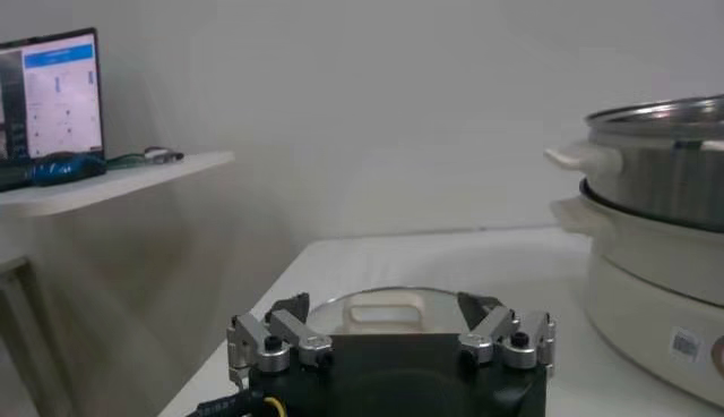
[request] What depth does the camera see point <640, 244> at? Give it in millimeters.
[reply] 304
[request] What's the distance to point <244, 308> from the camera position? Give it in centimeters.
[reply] 86.7
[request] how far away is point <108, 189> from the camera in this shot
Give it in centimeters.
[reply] 41.5
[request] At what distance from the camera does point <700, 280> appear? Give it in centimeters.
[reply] 27.0
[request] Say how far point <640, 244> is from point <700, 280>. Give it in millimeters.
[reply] 45
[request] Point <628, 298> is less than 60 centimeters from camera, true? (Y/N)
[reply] Y
